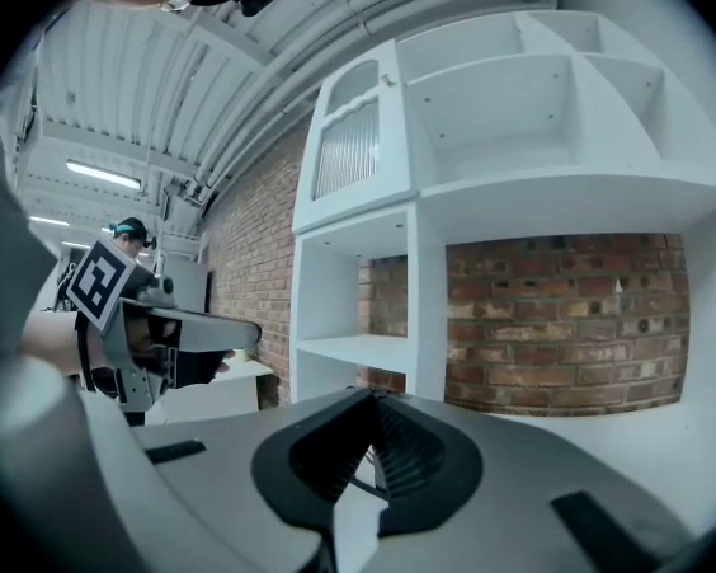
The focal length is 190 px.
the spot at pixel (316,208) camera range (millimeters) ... 386
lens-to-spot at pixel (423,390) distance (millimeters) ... 264
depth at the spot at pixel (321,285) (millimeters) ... 471
